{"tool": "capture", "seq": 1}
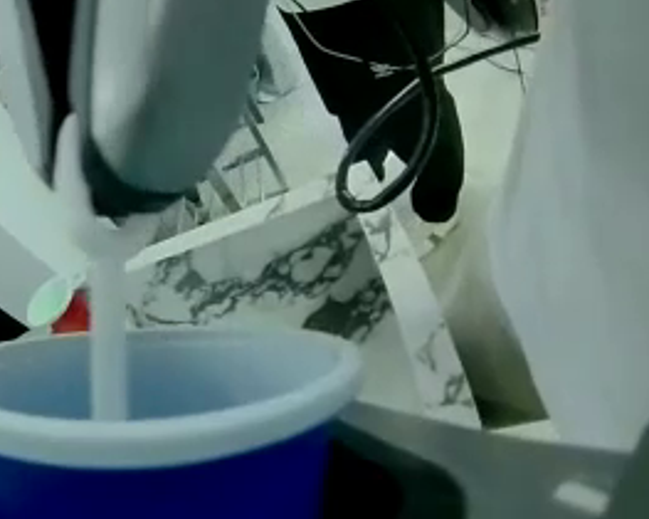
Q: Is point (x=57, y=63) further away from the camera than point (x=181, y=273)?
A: no
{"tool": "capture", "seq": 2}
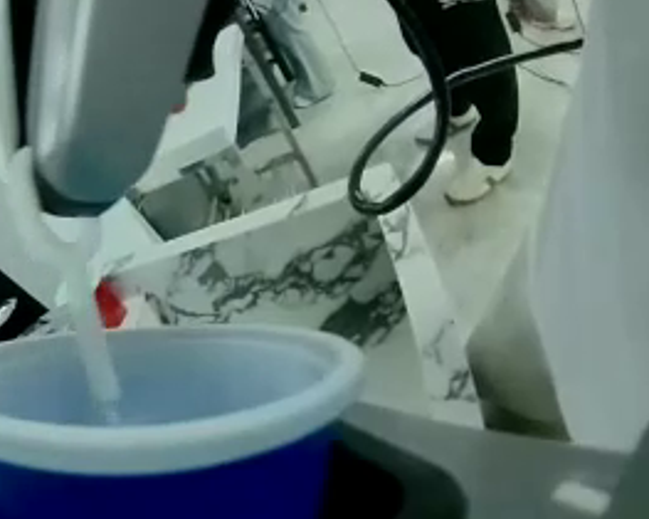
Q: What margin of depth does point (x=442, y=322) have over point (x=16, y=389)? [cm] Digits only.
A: 21.7
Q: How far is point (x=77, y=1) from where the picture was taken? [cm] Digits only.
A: 4.4
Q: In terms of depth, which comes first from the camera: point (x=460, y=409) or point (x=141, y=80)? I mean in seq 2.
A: point (x=141, y=80)
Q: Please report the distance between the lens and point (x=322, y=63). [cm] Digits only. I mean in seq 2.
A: 210.1
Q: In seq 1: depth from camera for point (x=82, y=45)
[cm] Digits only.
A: 4.3
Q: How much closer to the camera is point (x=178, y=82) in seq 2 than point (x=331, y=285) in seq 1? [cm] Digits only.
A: 42.4
